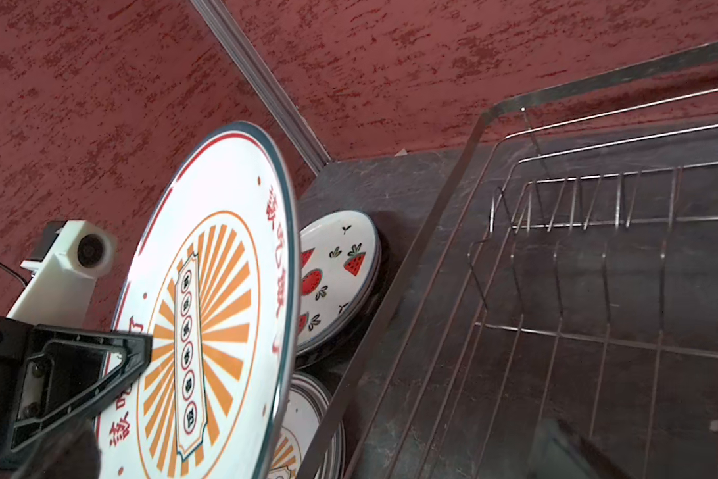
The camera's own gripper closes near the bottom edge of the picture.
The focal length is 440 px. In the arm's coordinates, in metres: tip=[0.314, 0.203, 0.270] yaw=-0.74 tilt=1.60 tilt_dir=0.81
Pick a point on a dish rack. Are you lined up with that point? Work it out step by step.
Dish rack: at (629, 285)
Spot straight below the gripper: below the picture
Error right in the picture: about 0.138 m
Error up in the picture: about 0.227 m
Picture right, in the arm's axes = (cos(yaw), sin(yaw)) = (cos(-0.74), sin(-0.74)) = (0.738, -0.674)
Picture up, in the arm's axes = (-sin(yaw), cos(yaw)) = (0.674, 0.738)
Move = error right * picture right + error up * picture up = 0.138 * (0.738, -0.674) + 0.227 * (0.674, 0.738) = (0.255, 0.075) m
Target = tip + move = (0.314, 0.203) + (0.255, 0.075) = (0.569, 0.278) m
Length of the move = sqrt(0.255^2 + 0.075^2) = 0.266 m
Lined up (within 0.02 m)? 0.266 >= 0.02, so no
